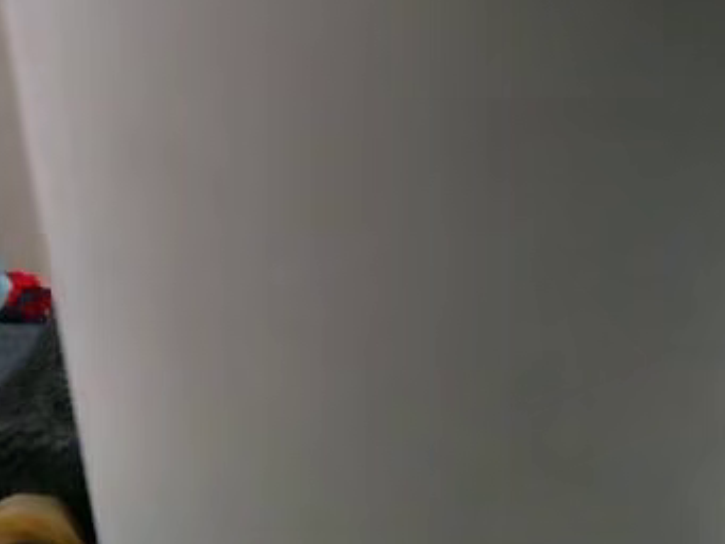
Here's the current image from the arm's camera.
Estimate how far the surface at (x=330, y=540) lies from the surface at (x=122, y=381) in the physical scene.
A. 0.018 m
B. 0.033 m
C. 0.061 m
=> A.
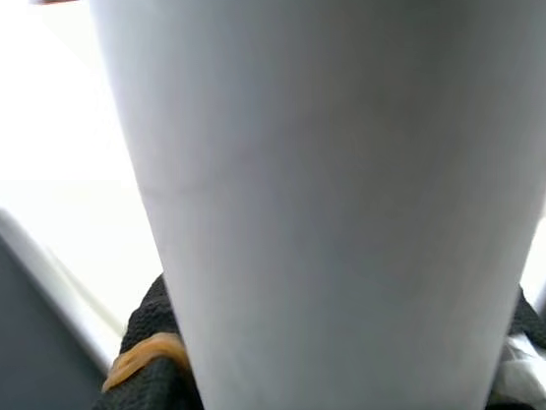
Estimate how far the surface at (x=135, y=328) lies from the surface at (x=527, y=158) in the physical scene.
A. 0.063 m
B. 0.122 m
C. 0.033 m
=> A.
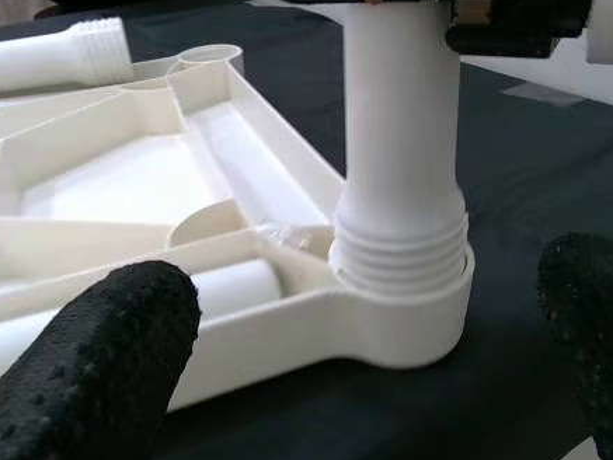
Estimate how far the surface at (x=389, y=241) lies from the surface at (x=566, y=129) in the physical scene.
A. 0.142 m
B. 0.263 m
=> B.
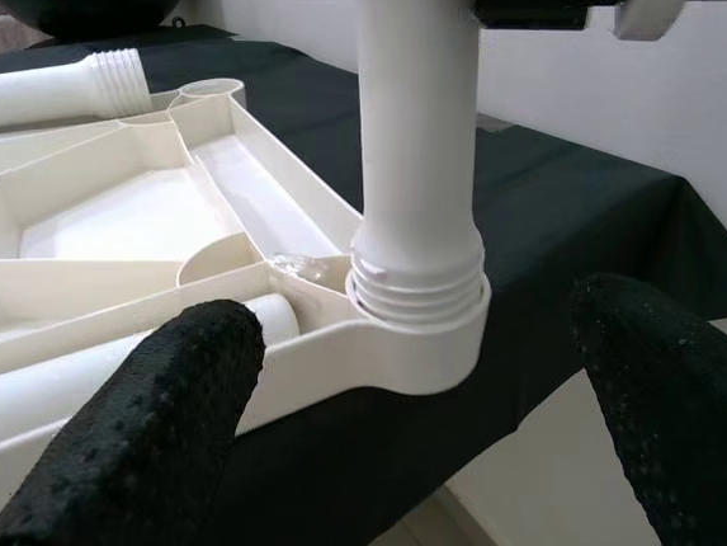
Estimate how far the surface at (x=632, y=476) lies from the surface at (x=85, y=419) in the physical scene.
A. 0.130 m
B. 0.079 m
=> B.
